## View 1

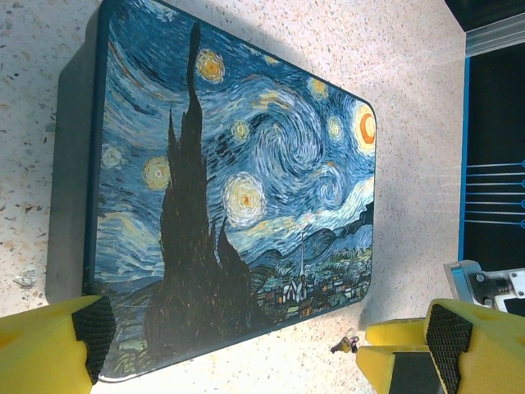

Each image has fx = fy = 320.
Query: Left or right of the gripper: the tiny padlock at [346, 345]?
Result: right
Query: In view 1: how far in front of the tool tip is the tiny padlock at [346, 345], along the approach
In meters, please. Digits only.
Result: 0.156
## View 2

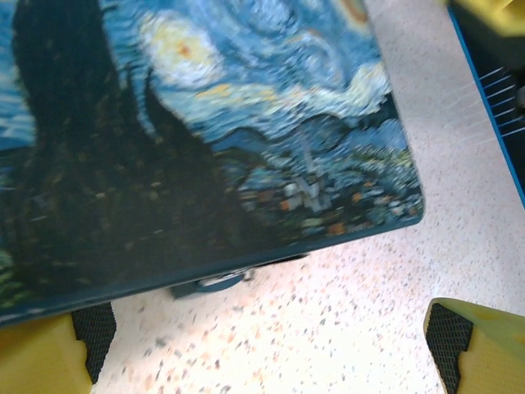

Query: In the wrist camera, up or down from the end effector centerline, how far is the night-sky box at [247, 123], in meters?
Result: up by 0.049
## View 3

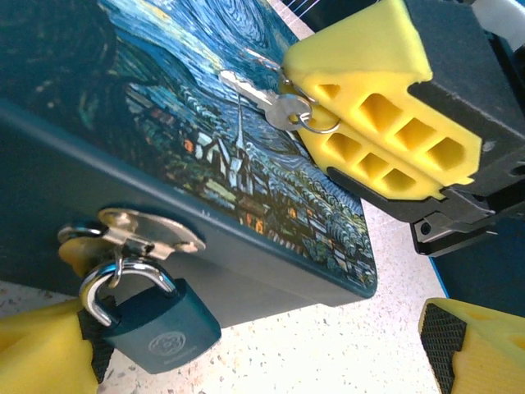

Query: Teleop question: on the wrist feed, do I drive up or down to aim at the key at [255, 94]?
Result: up
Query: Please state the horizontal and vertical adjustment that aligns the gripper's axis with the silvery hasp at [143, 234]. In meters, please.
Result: left by 0.025 / up by 0.037
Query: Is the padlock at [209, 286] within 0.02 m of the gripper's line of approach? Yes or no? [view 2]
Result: no
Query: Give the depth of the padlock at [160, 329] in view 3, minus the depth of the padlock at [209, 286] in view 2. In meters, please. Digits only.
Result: -0.073
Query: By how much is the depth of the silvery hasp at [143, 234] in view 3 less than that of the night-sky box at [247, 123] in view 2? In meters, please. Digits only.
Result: 0.030
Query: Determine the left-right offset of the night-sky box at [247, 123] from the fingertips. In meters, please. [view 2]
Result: left by 0.006
